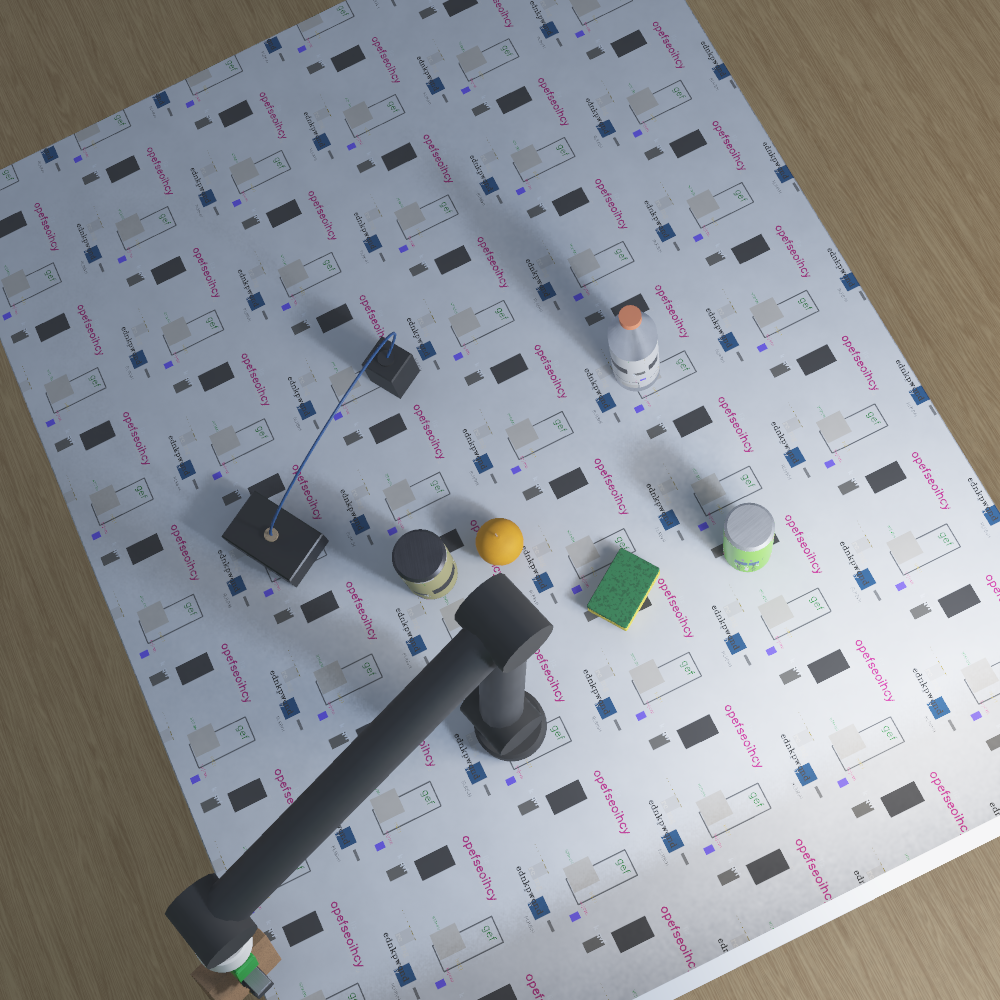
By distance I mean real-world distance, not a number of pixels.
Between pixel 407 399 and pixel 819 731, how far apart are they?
745 millimetres

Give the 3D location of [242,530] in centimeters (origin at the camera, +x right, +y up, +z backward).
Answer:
(-36.3, -4.3, -223.0)

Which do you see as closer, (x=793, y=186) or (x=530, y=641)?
(x=530, y=641)

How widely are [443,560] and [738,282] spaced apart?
0.602m

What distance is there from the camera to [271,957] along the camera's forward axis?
204.5 centimetres

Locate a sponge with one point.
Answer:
(623,589)

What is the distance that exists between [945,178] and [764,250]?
1.025 metres

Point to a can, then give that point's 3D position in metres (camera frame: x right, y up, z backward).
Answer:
(748, 537), at (0.322, -0.049, -2.052)

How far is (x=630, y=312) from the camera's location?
6.828 feet

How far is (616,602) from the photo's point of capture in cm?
214.9

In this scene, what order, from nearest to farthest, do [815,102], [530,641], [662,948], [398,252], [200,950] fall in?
[530,641], [200,950], [662,948], [398,252], [815,102]

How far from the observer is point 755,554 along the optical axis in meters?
2.069

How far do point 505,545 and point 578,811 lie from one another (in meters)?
0.369

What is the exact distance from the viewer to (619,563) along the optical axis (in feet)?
7.097

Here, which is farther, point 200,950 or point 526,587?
point 526,587

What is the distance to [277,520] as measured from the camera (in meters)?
2.228

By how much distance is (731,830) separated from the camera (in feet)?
6.792

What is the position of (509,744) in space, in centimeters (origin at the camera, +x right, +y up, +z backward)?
(1.2, -31.0, -200.7)

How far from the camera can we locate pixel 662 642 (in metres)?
2.151
